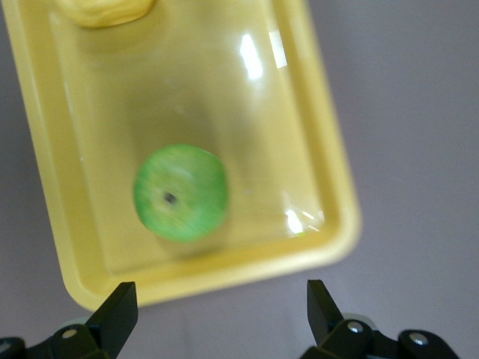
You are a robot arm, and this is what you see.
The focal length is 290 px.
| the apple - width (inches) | 2.8 |
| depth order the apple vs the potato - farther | potato |
